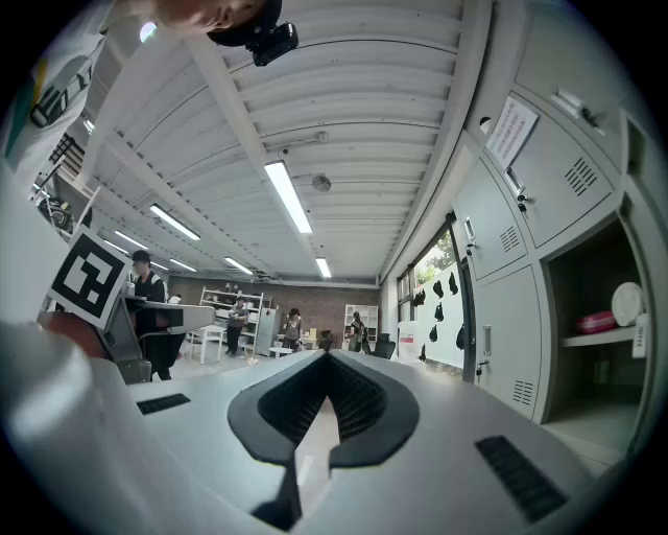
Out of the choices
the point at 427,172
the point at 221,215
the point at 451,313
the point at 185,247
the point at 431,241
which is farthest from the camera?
the point at 185,247

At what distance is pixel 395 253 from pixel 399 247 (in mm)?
282

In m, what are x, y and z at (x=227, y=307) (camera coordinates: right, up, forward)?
(-3.371, -1.168, 4.608)

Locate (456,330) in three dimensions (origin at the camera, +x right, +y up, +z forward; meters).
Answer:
(1.489, -0.684, 1.487)

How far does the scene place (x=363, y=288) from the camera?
4.897m

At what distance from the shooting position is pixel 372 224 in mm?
2556

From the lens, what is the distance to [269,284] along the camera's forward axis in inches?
202.01

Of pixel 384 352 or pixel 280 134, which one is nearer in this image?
pixel 280 134

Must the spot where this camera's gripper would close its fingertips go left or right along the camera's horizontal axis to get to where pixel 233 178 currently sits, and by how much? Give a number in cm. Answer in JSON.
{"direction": "left", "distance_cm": 129.0}

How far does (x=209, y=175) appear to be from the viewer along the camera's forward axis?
164.9 centimetres

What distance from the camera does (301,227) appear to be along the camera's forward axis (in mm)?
2169

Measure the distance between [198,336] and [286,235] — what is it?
2921mm

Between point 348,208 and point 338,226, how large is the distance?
0.475 metres

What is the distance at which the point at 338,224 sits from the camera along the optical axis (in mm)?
2637

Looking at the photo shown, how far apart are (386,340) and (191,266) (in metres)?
6.428

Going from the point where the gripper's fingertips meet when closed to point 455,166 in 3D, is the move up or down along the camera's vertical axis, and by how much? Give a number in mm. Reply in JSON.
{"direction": "up", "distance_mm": 1030}

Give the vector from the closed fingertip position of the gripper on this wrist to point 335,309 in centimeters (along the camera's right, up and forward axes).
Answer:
(19.7, -109.9, 464.0)

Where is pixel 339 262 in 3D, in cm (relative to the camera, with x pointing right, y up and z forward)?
(27.3, 24.8, 412.2)

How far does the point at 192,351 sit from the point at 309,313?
3.261 meters

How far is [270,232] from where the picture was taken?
118.46 inches

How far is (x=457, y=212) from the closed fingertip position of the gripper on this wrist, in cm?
86.5

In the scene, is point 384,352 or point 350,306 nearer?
point 384,352

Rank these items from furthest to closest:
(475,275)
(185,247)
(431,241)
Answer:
(185,247)
(431,241)
(475,275)

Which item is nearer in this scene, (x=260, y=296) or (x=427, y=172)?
(x=427, y=172)

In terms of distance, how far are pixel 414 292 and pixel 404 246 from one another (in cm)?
96.8

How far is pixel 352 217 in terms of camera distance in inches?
96.19

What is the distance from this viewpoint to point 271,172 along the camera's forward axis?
1321mm
